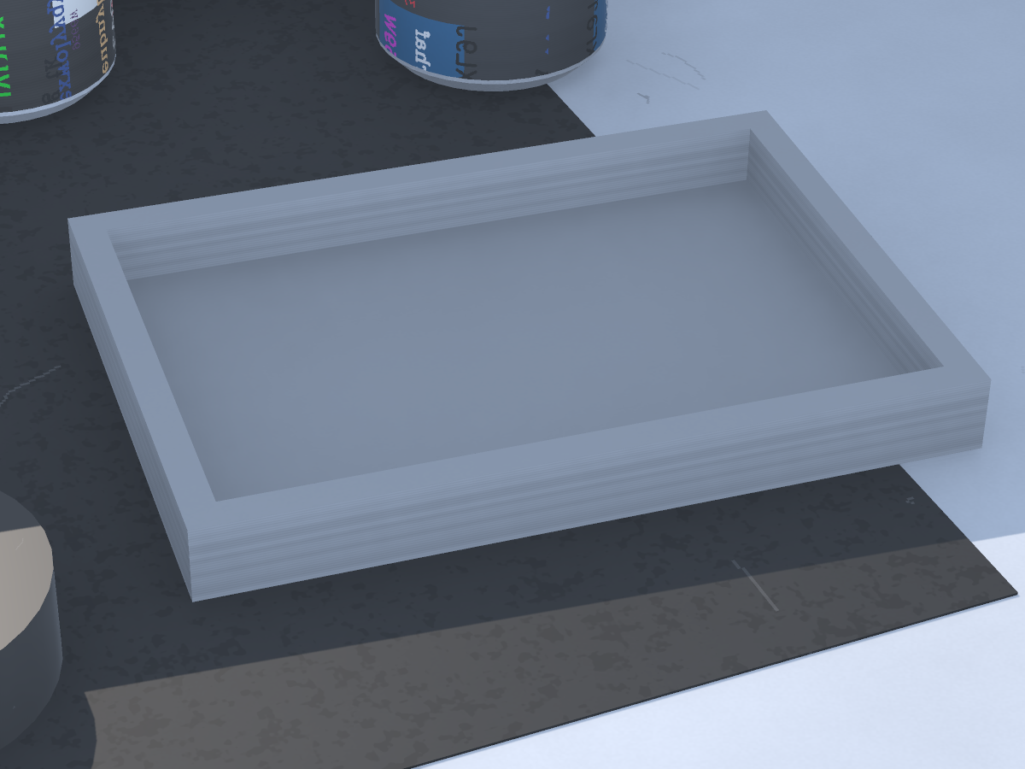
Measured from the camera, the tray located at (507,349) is 52 cm away.
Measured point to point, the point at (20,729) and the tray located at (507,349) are 13 cm apart.
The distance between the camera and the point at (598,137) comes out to 57 cm.
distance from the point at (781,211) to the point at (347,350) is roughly 10 cm
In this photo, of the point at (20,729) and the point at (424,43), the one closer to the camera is the point at (20,729).
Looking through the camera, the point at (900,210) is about 57 cm away.
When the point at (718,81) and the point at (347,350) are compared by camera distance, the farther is the point at (718,81).
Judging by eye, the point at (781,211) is 56 cm from the camera.
